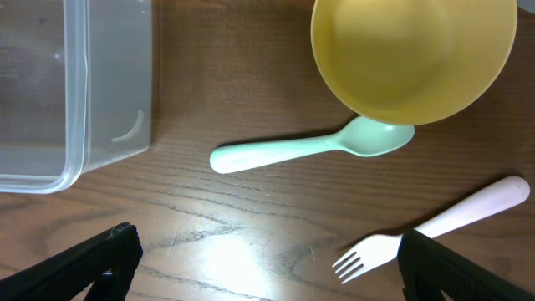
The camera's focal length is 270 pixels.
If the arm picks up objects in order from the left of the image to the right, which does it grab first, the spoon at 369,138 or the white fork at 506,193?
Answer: the spoon
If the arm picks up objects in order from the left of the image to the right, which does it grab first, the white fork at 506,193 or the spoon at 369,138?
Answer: the spoon
